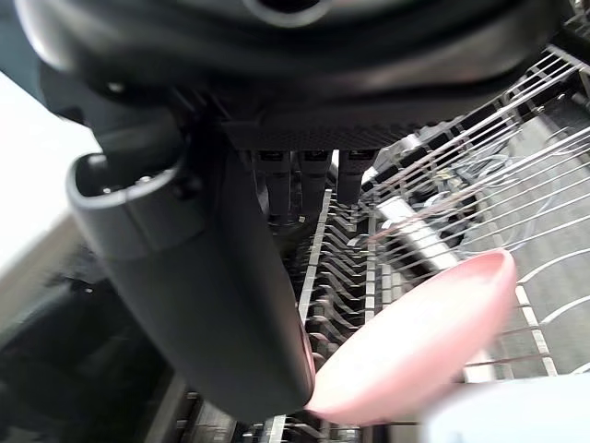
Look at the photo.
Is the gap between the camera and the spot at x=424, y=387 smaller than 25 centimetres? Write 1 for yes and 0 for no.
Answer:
1
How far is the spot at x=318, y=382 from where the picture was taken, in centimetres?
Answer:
25
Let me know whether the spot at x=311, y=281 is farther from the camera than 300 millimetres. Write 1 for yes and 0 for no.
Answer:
1
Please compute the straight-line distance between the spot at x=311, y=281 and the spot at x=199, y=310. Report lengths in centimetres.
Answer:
35
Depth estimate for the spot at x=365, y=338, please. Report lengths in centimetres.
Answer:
30
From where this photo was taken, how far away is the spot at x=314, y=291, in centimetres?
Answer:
41
